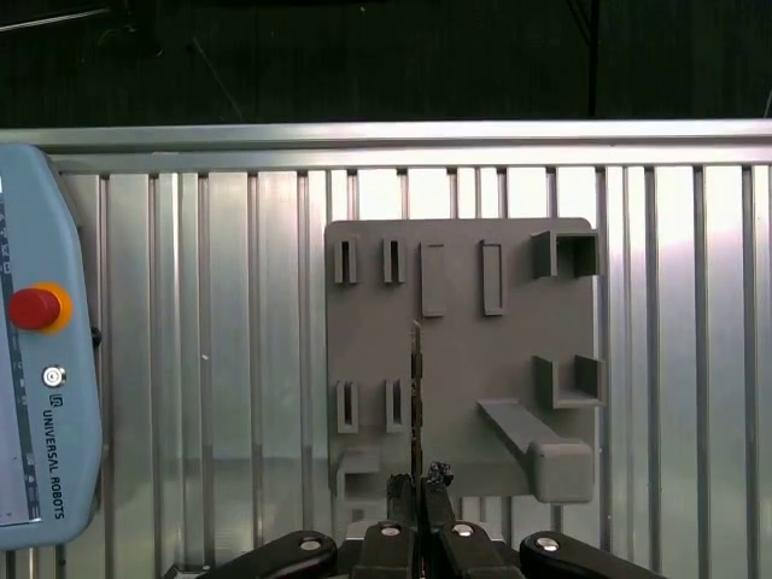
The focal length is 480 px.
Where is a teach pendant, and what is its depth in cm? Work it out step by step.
Location: (42, 363)
Edge pixels: (51, 167), (51, 545)
Size in pixels = 545 − 167 = 378 px
True size ≈ 27.5 cm
Distance from the camera = focal length × true size ÷ size in pixels = 480 × 27.5 ÷ 378 = 34.9 cm
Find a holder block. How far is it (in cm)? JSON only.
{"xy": [483, 350], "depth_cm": 37.1}
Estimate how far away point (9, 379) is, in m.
0.34
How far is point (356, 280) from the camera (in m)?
0.35
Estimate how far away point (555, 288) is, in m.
0.37
